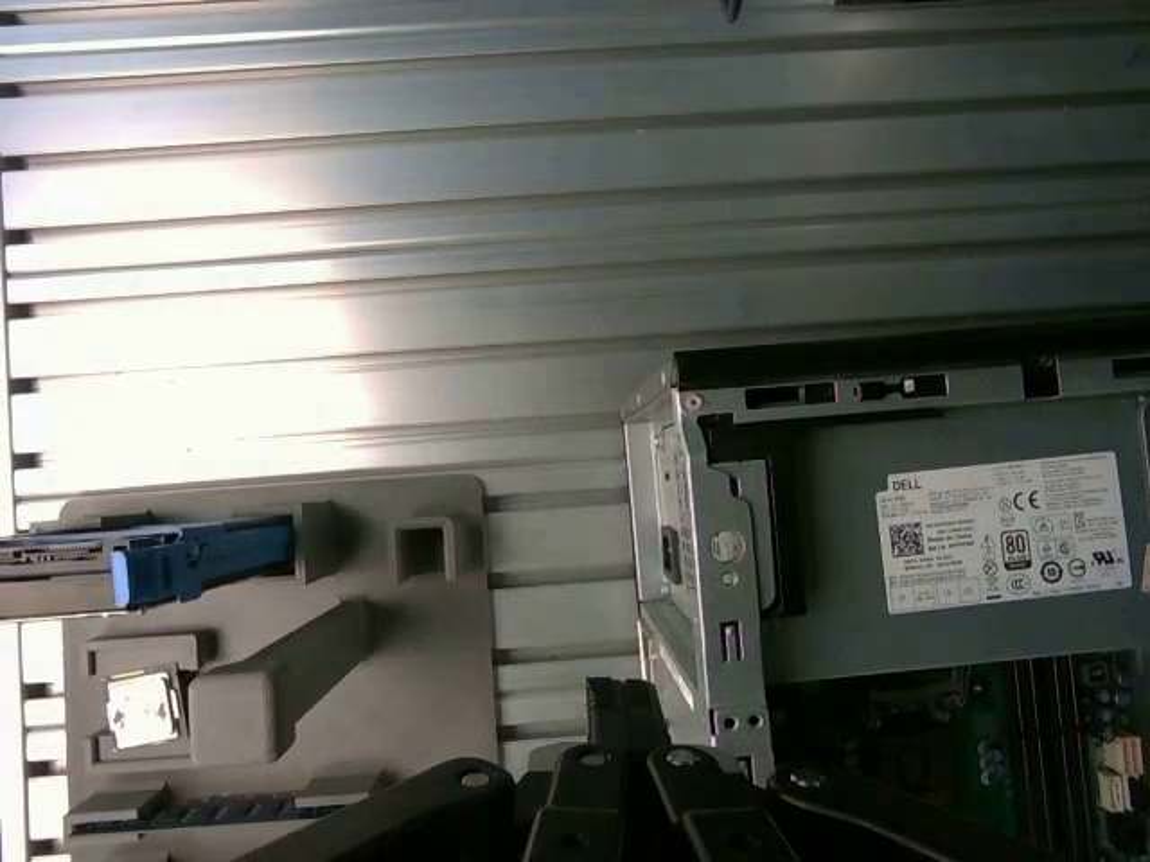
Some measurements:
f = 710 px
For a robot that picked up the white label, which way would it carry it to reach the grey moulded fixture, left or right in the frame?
left
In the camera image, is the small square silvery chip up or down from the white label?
down
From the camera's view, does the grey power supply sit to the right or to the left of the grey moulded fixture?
right
